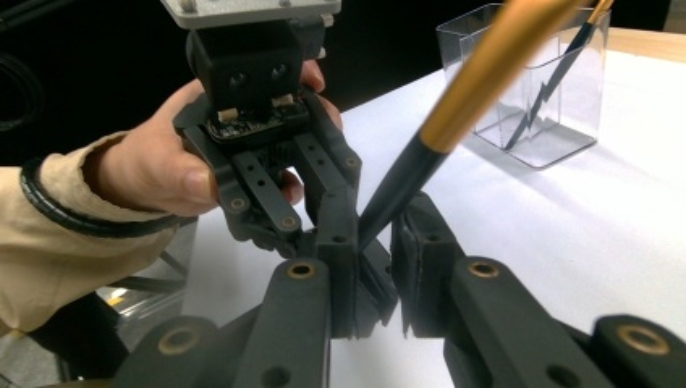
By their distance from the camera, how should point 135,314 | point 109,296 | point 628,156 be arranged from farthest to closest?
point 109,296 → point 135,314 → point 628,156

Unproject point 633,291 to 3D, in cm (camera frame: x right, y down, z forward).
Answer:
(15.2, 5.1, 18.2)

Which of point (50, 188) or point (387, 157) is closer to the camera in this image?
point (50, 188)

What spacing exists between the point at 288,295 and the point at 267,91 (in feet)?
0.407

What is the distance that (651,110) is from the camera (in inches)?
11.13

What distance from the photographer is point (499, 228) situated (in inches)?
9.62

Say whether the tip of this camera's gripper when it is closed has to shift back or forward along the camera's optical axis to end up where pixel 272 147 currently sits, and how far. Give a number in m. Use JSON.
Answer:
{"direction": "forward", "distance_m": 0.053}

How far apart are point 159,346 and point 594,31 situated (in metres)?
0.291

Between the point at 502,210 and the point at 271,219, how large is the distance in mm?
191

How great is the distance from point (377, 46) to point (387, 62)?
4.9cm

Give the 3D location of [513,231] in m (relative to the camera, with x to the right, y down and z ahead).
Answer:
(0.117, 0.025, 0.238)

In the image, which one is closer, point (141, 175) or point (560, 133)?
point (141, 175)

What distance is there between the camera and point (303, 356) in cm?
4.9

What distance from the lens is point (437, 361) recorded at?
18.8cm

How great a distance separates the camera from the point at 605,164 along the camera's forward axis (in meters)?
0.256

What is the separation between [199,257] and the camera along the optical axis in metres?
0.339

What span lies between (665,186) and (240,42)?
269 millimetres

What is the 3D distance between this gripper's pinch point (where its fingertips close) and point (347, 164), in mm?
48

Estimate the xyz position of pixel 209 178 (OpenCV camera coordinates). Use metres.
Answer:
(-0.053, -0.007, 0.142)

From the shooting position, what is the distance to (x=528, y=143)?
0.275 m

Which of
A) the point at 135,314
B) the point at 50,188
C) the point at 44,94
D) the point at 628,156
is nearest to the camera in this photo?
the point at 50,188

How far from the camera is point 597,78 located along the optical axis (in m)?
0.243

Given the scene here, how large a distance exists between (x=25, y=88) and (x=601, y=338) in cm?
120.1

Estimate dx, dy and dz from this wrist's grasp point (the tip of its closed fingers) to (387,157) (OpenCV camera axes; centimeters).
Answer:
(3.9, -4.7, 25.6)

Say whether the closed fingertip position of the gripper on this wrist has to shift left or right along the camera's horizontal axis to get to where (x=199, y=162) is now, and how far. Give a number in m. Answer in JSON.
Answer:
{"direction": "left", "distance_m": 0.069}

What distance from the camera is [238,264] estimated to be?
1.022ft
